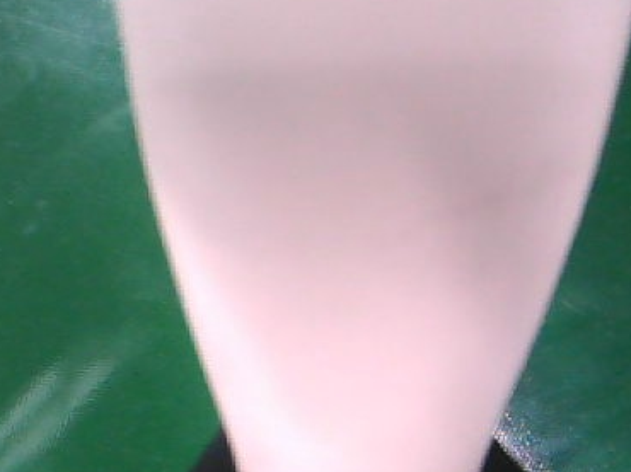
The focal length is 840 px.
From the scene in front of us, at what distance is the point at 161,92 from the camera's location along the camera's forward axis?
0.338ft

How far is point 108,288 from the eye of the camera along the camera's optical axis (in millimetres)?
213

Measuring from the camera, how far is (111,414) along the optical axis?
22.5 centimetres

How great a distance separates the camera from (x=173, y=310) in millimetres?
214

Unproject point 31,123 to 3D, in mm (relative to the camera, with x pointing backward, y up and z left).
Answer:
(-202, 26, 66)

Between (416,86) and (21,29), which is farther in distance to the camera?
(21,29)

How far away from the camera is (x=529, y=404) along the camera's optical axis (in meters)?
0.214

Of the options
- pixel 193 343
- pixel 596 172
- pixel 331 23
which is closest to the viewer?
pixel 331 23

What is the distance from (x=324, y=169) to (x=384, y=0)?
17mm

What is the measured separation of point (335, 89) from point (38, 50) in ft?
0.440

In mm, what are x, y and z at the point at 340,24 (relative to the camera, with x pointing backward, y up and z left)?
(-82, 20, -2)

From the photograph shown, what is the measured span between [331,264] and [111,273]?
0.139 meters

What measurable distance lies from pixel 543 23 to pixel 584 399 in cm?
14.0

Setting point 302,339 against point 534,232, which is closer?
point 302,339

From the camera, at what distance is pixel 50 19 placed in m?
0.193

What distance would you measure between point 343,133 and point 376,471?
3.4cm

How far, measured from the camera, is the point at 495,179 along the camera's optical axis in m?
0.092

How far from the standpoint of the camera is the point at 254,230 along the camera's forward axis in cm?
8.6

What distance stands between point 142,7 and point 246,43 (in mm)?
20

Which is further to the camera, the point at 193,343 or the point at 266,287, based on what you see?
the point at 193,343

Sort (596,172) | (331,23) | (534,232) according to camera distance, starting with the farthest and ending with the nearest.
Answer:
(596,172) → (534,232) → (331,23)

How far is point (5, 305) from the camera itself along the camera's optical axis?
0.712ft

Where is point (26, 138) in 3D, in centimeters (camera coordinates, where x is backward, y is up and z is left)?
(-20.3, 2.3, 6.8)
